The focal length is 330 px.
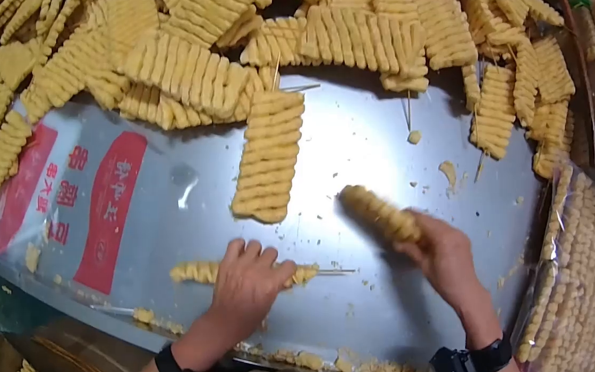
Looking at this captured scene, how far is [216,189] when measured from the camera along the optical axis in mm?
440

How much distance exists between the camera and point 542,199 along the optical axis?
45.2 centimetres

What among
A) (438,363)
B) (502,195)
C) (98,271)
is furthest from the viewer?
(502,195)

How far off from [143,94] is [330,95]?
275mm

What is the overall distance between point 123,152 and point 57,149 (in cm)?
14.3

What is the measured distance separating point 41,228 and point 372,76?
0.597 m

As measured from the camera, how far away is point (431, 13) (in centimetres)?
43.1

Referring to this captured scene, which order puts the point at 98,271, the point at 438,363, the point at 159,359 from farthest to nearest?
the point at 98,271 → the point at 438,363 → the point at 159,359

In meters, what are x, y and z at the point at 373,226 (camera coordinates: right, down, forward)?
(0.103, 0.055, 0.437)

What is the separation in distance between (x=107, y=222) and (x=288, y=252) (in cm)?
27.6

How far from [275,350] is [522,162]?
0.507m

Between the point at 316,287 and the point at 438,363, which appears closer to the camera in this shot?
the point at 438,363

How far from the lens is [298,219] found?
443 mm

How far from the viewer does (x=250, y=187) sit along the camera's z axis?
412 mm

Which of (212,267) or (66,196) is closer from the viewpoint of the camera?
(212,267)

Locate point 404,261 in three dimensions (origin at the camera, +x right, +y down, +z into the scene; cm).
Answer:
(15.5, 10.8, 44.6)

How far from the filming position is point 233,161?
1.465 ft

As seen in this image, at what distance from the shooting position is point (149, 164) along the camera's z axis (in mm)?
442

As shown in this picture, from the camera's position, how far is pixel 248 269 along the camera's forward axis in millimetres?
331

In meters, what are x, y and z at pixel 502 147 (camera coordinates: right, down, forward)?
(0.337, -0.065, 0.460)

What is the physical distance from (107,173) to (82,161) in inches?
2.30

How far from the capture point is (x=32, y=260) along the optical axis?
0.401 meters

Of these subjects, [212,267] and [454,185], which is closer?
[212,267]
